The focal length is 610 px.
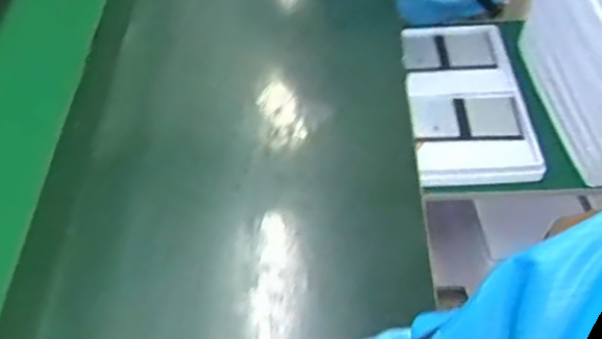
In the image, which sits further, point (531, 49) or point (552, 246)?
point (531, 49)

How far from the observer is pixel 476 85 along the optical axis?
998mm

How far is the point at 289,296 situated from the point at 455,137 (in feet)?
1.572

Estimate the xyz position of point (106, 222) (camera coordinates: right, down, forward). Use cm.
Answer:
(-20.4, 5.5, 64.3)

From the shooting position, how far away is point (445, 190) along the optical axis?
90.6cm

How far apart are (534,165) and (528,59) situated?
220 millimetres

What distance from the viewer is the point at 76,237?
626 millimetres

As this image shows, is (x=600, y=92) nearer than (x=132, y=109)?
No

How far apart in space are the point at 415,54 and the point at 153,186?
1.787 feet

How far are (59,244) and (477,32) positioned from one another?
77.2 centimetres

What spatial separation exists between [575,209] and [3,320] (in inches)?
34.92

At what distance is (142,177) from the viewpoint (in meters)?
0.677

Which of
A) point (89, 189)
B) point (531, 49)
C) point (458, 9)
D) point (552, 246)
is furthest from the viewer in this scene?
point (458, 9)

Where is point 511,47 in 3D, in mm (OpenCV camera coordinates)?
(361, -210, 1047)

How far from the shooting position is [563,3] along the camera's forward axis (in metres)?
0.884

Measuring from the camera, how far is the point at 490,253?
45.06 inches

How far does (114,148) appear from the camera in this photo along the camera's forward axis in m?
0.692

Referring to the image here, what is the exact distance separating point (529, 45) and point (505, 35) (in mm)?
68

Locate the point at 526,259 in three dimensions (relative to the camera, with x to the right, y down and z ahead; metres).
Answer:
(0.136, 0.054, 0.369)

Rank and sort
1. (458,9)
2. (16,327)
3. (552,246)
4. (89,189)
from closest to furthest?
(552,246)
(16,327)
(89,189)
(458,9)

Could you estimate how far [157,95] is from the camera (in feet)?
2.527

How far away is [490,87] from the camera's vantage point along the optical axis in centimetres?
99.4
